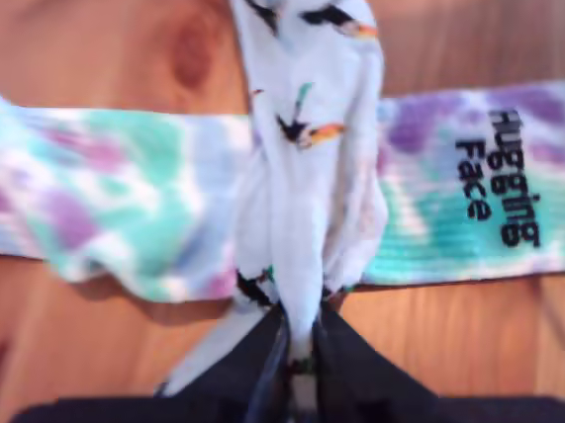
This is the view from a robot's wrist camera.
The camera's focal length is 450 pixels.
Along the camera's viewing axis, the surface at <62, 86> is 7.5 inches out.
In this image, the depth of the surface at <151, 186> is roughly 6.5 inches.
Measured from the camera, the surface at <503, 156> is 6.6 inches away.
From the look of it, the surface at <352, 9> is 5.8 inches from the camera.
The distance from the camera to the surface at <514, 202> comes out to 6.5 inches.
